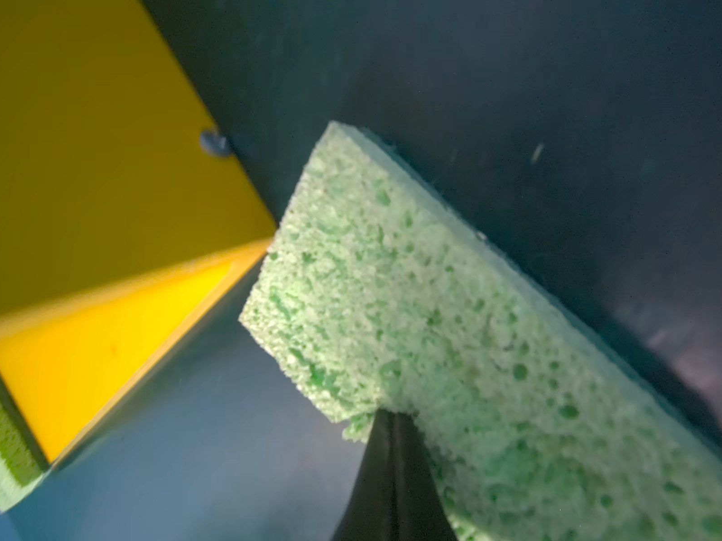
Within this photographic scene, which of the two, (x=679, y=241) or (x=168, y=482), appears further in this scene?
(x=168, y=482)

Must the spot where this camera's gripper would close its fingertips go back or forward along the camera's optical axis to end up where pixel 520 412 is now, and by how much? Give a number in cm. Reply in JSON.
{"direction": "back", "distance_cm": 2.8}

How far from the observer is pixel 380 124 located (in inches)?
3.22

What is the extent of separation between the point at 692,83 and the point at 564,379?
2.33 inches

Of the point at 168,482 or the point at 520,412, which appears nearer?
the point at 520,412

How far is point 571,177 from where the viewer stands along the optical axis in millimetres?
64

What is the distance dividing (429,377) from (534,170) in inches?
2.13

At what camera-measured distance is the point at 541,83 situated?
0.06 m

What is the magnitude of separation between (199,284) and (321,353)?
0.202ft

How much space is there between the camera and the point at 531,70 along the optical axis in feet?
0.20

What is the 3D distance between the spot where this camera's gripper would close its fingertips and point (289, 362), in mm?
35

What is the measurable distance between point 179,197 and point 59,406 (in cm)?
27.3

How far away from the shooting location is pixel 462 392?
7.5 centimetres

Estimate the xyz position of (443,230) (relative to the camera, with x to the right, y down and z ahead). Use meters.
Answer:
(0.019, -0.009, 0.067)

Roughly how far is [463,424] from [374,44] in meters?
0.10

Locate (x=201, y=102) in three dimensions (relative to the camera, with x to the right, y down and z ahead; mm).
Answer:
(-56, -56, 109)

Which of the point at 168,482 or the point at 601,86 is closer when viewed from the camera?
the point at 601,86

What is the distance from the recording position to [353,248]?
3.14 inches

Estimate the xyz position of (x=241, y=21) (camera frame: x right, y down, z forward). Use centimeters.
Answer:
(-3.7, -7.3, 9.3)

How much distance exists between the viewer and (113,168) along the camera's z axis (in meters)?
0.08

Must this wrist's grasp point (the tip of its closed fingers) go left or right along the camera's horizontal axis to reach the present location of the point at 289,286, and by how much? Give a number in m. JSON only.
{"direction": "left", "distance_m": 0.029}

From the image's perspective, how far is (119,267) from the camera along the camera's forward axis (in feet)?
0.23

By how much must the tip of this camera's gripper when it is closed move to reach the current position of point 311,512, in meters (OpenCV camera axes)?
(-0.030, 0.061, 0.055)

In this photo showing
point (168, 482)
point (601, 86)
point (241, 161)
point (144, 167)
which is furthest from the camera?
point (168, 482)

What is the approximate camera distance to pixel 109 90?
0.09m

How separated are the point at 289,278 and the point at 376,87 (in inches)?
2.22

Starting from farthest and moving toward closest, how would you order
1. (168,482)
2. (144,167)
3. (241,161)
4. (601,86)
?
(168,482) > (241,161) > (144,167) > (601,86)
